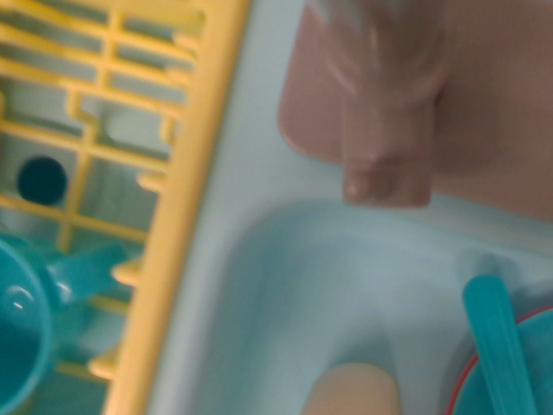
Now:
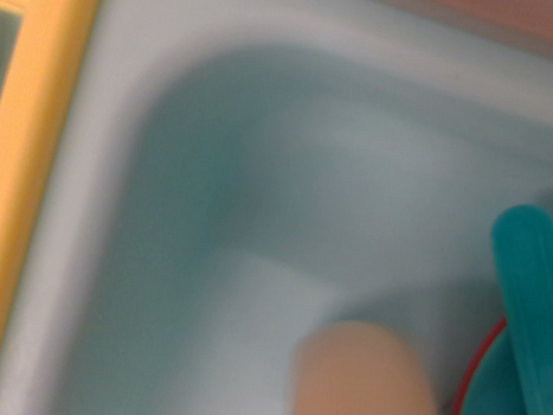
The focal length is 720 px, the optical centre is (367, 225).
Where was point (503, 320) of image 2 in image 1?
[476, 355]
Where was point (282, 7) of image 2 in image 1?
[314, 180]
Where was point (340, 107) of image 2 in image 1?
[349, 213]
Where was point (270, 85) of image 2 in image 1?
[303, 213]
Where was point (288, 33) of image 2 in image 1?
[318, 194]
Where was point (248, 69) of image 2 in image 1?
[291, 210]
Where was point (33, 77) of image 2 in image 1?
[164, 236]
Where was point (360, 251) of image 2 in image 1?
[369, 311]
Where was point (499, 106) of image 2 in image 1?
[454, 227]
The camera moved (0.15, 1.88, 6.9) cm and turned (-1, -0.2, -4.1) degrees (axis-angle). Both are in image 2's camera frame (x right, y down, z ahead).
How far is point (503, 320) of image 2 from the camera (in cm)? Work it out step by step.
Same point in image 1: (476, 355)
Lens distortion: small
Corrected for the turn = (476, 355) rotated by (1, 0.2, 4.1) degrees = (469, 350)
Shift in x = 469 − 503 = -34 px
Pixels from centre = 469 − 367 = 102 px
Depth = (focal length × move right − pixels from centre × move ahead) / shift = (720 × 0.15 − 102 × 6.9) / (-34) = (108 − 703.8) / (-34) = -595.8 / (-34) = 17.5 cm
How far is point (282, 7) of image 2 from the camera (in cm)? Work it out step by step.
Same point in image 1: (314, 180)
Lens distortion: small
Corrected for the turn = (314, 180) rotated by (1, 0.2, 4.1) degrees = (320, 164)
Shift in y = 164 − 7 = 157 px
Pixels from centre = 164 − 225 = -61 px
Depth = (focal length × move down − pixels from centre × move ahead) / shift = (720 × 1.88 − (-61) × 6.9) / 157 = (1353.6 − (-420.9)) / 157 = 1774.5 / 157 = 11.3 cm
